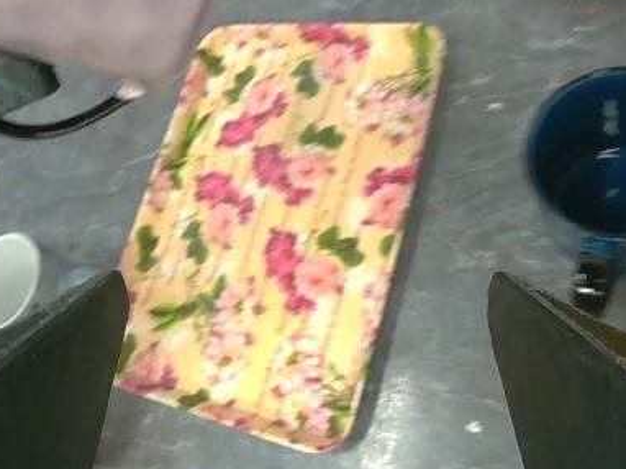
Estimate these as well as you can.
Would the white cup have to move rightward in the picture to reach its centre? yes
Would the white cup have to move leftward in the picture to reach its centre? no
